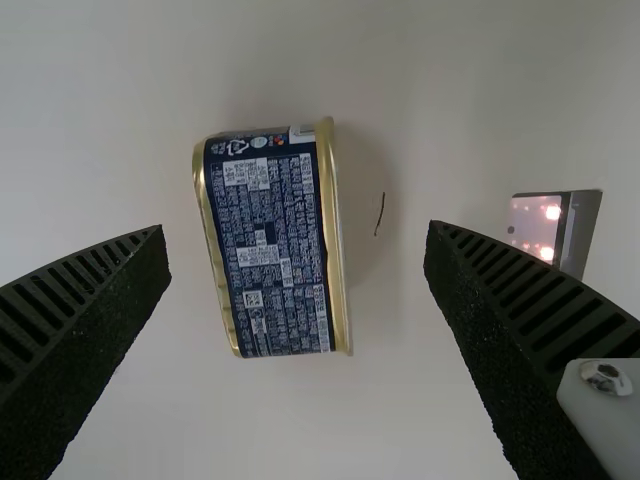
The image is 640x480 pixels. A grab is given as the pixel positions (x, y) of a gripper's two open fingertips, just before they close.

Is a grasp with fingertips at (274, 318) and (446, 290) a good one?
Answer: No

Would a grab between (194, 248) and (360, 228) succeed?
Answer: Yes

